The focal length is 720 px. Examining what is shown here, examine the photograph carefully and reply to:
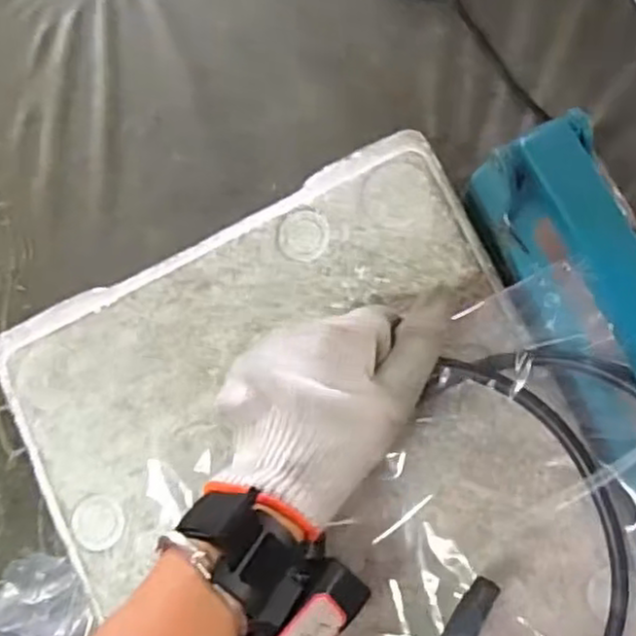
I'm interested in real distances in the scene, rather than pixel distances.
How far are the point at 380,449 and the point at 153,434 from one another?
143mm

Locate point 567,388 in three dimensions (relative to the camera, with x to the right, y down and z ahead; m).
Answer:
(0.138, 0.039, 0.375)

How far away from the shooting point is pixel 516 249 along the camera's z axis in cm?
39.1

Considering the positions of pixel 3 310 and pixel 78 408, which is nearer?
pixel 78 408

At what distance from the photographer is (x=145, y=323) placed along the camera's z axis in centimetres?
43.6

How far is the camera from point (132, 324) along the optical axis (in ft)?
1.43

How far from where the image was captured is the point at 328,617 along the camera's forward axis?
32.6 cm

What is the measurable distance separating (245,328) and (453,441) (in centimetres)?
13.5

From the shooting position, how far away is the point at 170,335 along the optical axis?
430mm

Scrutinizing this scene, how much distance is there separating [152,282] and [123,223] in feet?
0.32

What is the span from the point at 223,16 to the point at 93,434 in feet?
1.01

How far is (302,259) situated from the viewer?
0.42 m

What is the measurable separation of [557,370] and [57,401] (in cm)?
28.5

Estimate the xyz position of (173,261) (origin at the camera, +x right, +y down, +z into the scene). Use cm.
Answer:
(-8.1, -3.2, 44.6)

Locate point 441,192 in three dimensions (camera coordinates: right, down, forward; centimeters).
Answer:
(7.4, -7.2, 41.2)

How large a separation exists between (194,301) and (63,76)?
233mm

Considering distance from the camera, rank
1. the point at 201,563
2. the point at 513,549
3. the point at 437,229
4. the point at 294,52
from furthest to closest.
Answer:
the point at 294,52 > the point at 437,229 > the point at 513,549 > the point at 201,563

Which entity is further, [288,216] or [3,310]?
[3,310]

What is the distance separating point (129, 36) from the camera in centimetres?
55.6

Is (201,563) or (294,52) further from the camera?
(294,52)

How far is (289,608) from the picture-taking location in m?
0.32

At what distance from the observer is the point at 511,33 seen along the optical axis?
0.48 metres

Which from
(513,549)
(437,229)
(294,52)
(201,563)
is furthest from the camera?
(294,52)
